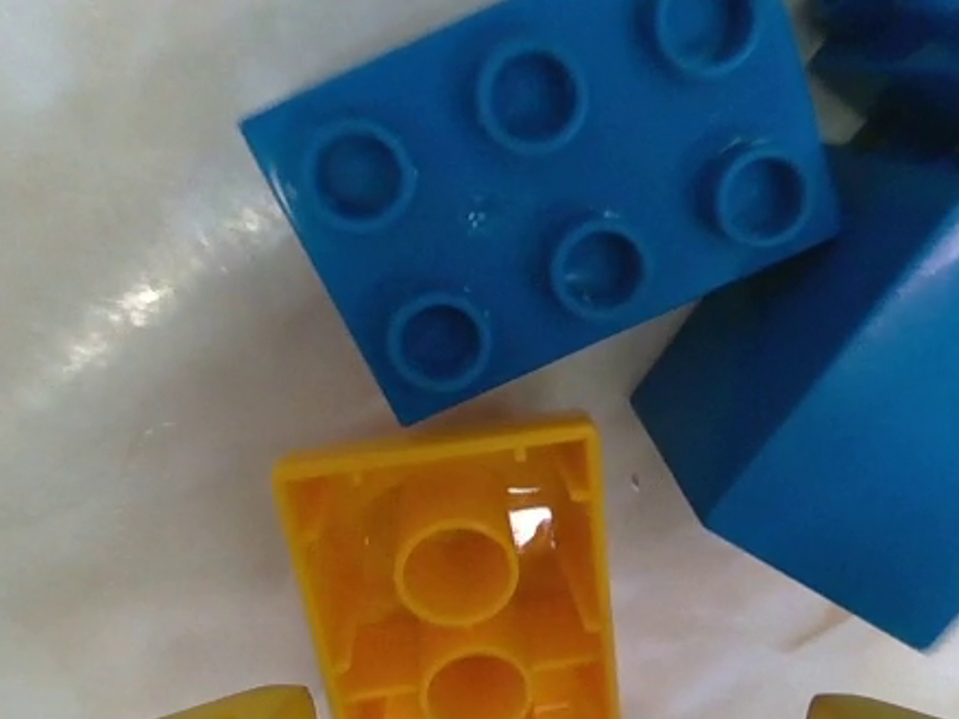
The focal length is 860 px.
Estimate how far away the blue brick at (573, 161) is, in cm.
7.5
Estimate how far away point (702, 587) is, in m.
0.12
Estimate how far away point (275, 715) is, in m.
0.08
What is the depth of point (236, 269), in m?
0.10
